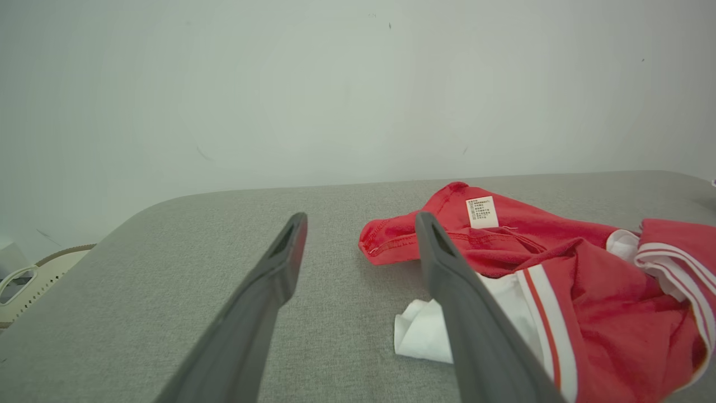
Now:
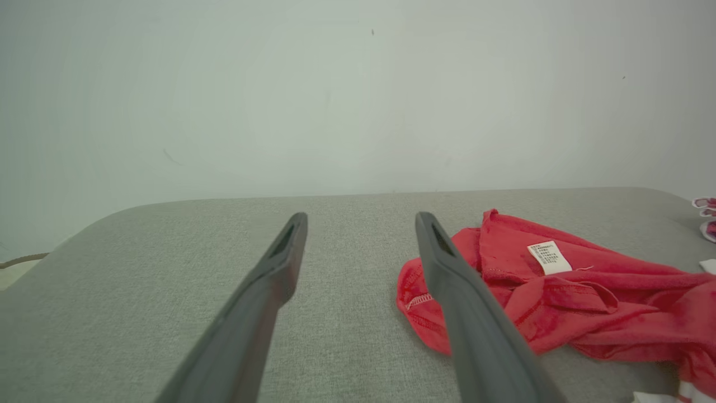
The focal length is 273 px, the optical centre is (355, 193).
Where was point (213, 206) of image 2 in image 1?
[246, 196]
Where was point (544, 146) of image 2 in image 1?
[562, 131]
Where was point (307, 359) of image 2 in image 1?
[345, 321]
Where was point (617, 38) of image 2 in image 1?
[635, 20]
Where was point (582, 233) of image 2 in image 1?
[599, 213]
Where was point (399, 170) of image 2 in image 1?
[417, 160]
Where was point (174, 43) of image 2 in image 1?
[203, 44]
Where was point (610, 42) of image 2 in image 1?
[628, 25]
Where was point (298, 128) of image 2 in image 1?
[320, 121]
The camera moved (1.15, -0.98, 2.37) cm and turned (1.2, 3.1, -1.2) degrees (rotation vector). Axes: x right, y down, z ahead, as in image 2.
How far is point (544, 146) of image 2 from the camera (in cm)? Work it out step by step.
Match in image 1: (562, 131)
Lens distortion: small
With the camera's turn undone = (562, 131) rotated by (-1.2, -3.1, 1.2) degrees = (540, 143)
Disparity in x = 540 - 544 = -4 px, too small to triangulate
Estimated depth ≈ 58.7 cm
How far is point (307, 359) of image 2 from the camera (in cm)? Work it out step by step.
Match in image 1: (345, 321)
Lens distortion: small
With the camera's turn undone = (345, 321) rotated by (-1.2, -3.1, 1.2) degrees = (327, 328)
Disparity in y = 328 - 359 = -31 px
Pixels from centre = 328 - 193 = 135 px
Depth = (focal length × move down - pixels from centre × move ahead) / disparity = (273 × (-0.98) - 135 × 2.37) / (-31) = (-267.54 - 319.95) / (-31) = -587.49 / (-31) = 19.0 cm
